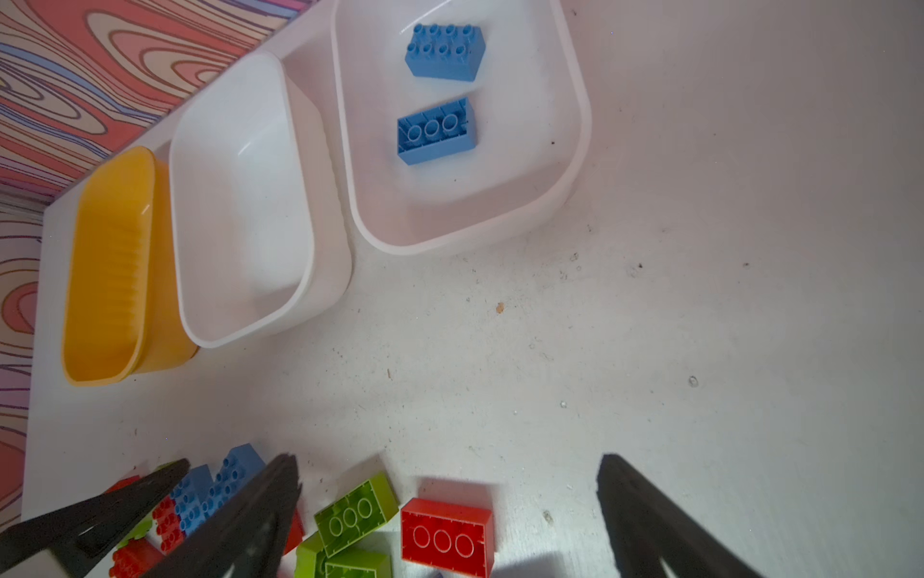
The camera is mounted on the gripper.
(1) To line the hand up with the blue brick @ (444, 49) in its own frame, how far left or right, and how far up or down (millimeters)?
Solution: Right by 3 millimeters; up by 132 millimeters.
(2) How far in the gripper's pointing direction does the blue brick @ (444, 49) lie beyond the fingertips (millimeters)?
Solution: 266 millimeters.
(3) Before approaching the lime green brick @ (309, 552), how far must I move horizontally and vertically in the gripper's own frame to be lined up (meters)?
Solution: Left by 0.104 meters; down by 0.201 meters.
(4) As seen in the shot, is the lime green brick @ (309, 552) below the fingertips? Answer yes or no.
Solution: Yes.
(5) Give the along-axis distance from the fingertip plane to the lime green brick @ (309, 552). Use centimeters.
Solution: 7.9 centimeters.
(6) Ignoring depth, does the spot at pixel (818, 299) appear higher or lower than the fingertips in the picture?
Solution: Higher.
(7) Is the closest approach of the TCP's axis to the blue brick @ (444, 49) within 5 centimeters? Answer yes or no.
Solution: No.
